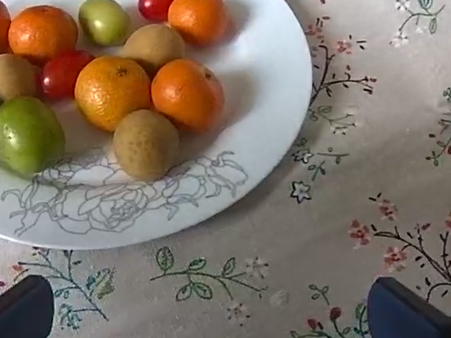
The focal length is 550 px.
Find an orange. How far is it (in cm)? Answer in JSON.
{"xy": [111, 88], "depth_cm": 23.0}
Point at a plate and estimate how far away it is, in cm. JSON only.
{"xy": [82, 203], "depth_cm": 21.9}
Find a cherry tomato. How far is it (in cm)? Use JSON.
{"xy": [152, 4], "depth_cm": 28.1}
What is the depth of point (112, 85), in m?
0.23
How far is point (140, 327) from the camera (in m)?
0.20
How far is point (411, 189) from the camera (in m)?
0.24
